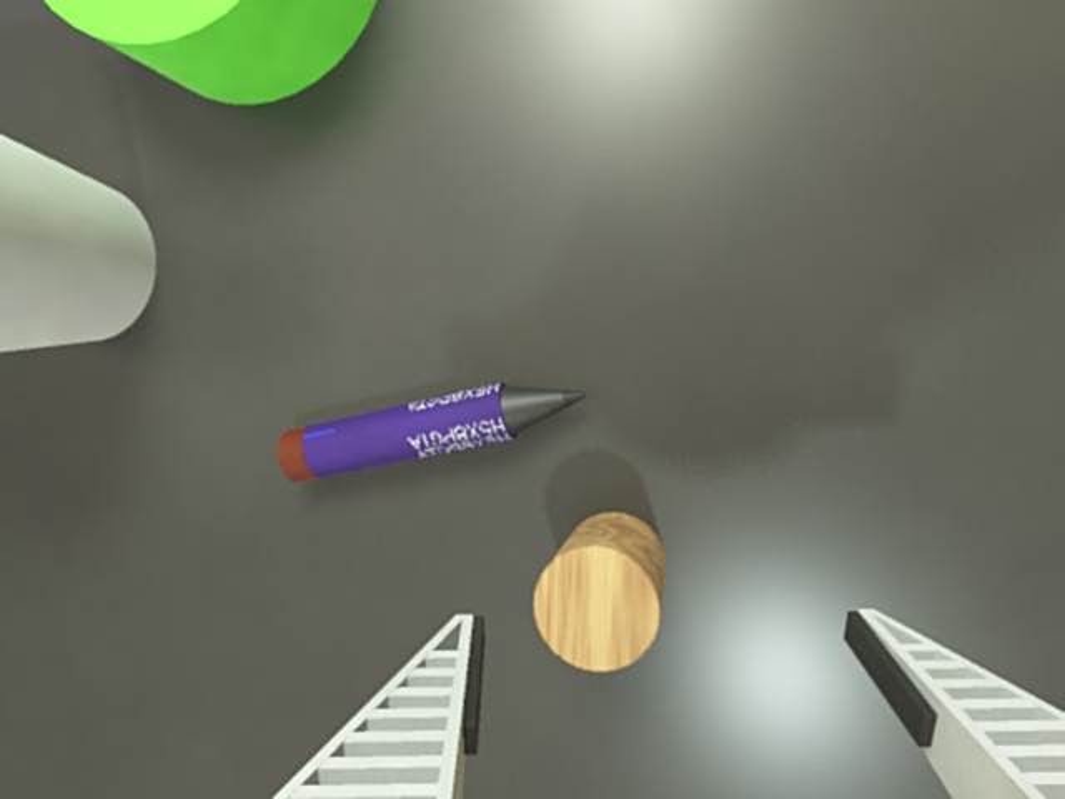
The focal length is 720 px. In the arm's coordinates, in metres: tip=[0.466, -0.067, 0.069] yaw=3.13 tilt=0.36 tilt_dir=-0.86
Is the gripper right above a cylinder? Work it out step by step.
Cylinder: at (603, 593)
Going straight down, the gripper lands at: (677, 526)
Gap right in the picture ≈ -0.017 m
Gap up in the picture ≈ -0.007 m
Picture right, in the arm's axes = (cos(yaw), sin(yaw)) = (cos(3.13), sin(3.13)) = (-1.000, 0.012)
Picture up, in the arm's axes = (-sin(yaw), cos(yaw)) = (-0.012, -1.000)
Move = gap right · picture right + gap up · picture up = -0.017 · (-1.000, 0.012) + (-0.007) · (-0.012, -1.000) = (0.017, 0.007) m
New position = tip + move = (0.466, -0.067) + (0.017, 0.007) = (0.483, -0.060) m
Distance to move = √(0.017² + 0.007²) = 0.018 m
Lined up (within 0.02 m)? 0.018 < 0.02, so yes
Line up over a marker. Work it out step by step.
Marker: at (416, 430)
Going straight down, the gripper lands at: (677, 526)
Gap right in the picture ≈ -0.078 m
Gap up in the picture ≈ 0.031 m
Picture right, in the arm's axes = (cos(yaw), sin(yaw)) = (cos(3.13), sin(3.13)) = (-1.000, 0.012)
Picture up, in the arm's axes = (-sin(yaw), cos(yaw)) = (-0.012, -1.000)
Move = gap right · picture right + gap up · picture up = -0.078 · (-1.000, 0.012) + 0.031 · (-0.012, -1.000) = (0.078, -0.032) m
New position = tip + move = (0.466, -0.067) + (0.078, -0.032) = (0.544, -0.099) m
Distance to move = √(0.078² + (-0.032)²) = 0.084 m
Lined up to begin with (within 0.02 m)? 0.084 ≥ 0.02, so no
